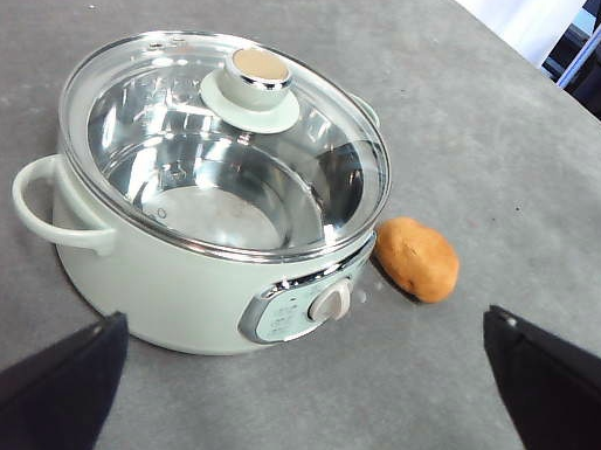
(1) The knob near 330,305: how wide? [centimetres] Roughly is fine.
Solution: 3 centimetres
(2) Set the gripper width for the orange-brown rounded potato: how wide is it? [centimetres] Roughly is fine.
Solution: 6 centimetres
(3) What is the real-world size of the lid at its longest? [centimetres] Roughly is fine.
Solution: 23 centimetres
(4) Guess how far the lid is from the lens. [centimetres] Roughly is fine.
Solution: 44 centimetres
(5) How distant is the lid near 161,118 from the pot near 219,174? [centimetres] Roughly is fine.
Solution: 8 centimetres
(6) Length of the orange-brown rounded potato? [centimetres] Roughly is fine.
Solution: 9 centimetres
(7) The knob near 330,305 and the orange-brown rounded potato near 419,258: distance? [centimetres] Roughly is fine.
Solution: 16 centimetres
